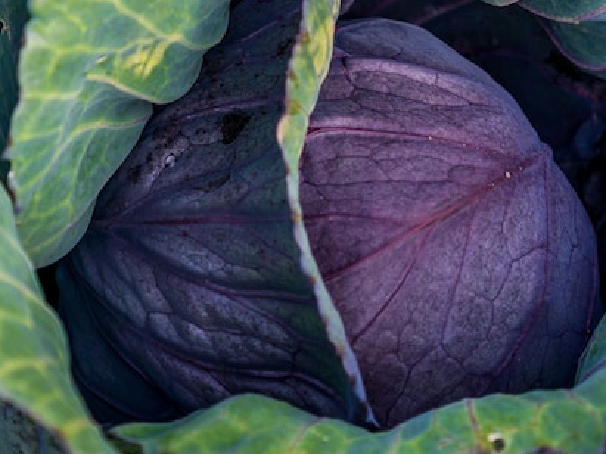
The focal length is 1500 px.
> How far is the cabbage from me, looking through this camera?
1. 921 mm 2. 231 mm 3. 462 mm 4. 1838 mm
3
